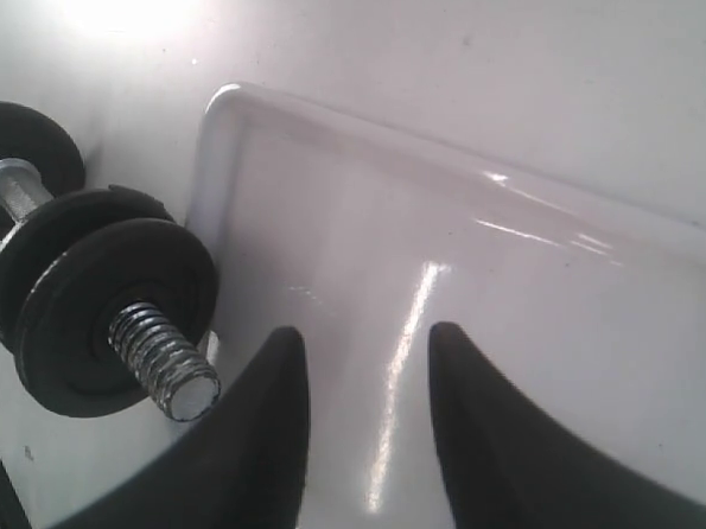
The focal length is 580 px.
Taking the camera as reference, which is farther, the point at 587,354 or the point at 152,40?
the point at 152,40

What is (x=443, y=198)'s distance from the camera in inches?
8.36

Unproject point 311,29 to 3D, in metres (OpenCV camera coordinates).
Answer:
(-0.018, -0.101, 0.247)

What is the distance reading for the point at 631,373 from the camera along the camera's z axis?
0.560 feet

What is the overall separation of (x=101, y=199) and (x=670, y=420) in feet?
0.72

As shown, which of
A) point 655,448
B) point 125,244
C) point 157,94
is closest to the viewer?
point 655,448

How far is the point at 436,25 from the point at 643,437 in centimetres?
15.0

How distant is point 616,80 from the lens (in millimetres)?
174

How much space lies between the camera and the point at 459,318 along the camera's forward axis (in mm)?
208

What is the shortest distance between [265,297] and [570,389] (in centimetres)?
14.1

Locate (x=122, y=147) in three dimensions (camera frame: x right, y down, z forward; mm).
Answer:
(-136, -69, 345)

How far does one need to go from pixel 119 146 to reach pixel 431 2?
0.22 metres

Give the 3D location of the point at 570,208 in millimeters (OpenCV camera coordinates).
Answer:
(67, -18, 181)

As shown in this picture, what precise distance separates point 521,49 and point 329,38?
0.09m

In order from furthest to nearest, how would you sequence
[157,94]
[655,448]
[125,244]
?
[157,94] > [125,244] > [655,448]

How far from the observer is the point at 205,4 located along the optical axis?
11.24 inches

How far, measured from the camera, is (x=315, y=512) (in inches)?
9.90

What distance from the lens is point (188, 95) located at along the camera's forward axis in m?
0.30

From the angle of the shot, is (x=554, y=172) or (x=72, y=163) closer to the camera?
(x=554, y=172)

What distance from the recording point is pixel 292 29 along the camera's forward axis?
253 mm

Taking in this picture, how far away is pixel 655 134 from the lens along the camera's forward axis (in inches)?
6.54

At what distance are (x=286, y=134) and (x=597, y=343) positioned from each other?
0.502ft

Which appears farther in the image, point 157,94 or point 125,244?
point 157,94
